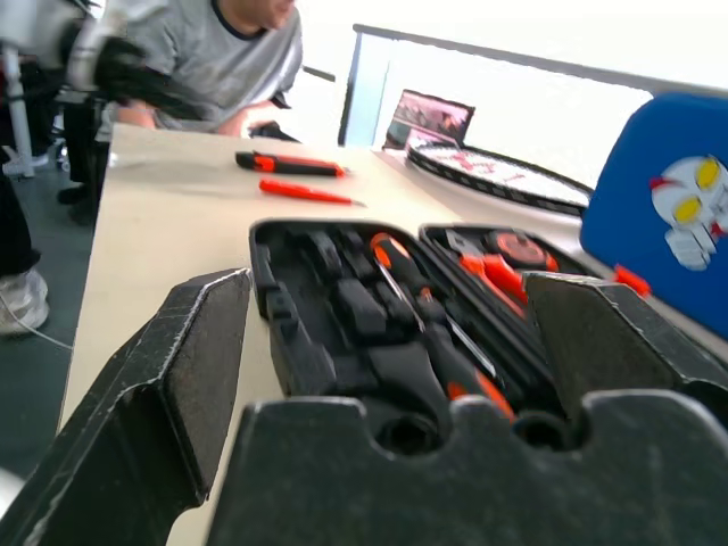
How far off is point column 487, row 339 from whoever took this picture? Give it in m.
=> From the lens, point column 487, row 339 is about 0.270 meters away.
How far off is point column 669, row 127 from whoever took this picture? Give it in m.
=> From the lens, point column 669, row 127 is about 0.389 meters away.
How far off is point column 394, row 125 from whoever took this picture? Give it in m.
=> From the lens, point column 394, row 125 is about 1.060 meters away.
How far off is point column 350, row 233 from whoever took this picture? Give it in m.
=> From the lens, point column 350, row 233 is about 0.361 meters away.
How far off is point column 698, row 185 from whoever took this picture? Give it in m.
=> From the lens, point column 698, row 185 is about 0.365 meters away.
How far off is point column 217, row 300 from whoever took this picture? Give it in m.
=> From the lens, point column 217, row 300 is about 0.080 meters away.
